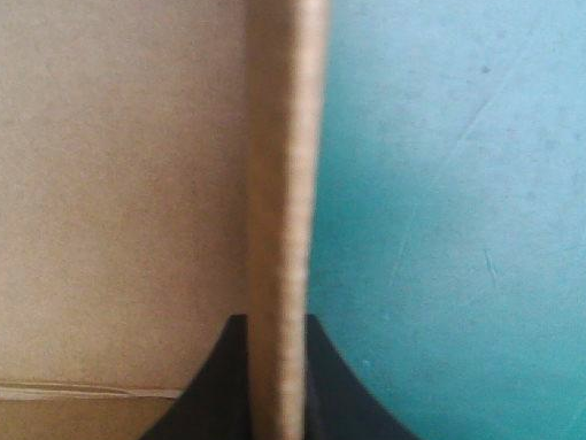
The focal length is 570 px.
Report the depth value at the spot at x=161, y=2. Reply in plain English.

Somewhere near 148 mm.

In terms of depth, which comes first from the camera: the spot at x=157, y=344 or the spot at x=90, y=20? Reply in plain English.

It's the spot at x=90, y=20.

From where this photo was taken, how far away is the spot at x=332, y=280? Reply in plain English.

The depth is 171 mm.

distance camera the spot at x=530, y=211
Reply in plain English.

164 mm from the camera.

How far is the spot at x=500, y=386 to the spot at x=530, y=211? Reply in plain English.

That's roughly 55 mm.

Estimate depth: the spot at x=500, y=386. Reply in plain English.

179 mm from the camera.

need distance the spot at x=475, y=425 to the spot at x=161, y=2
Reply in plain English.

That's roughly 156 mm.

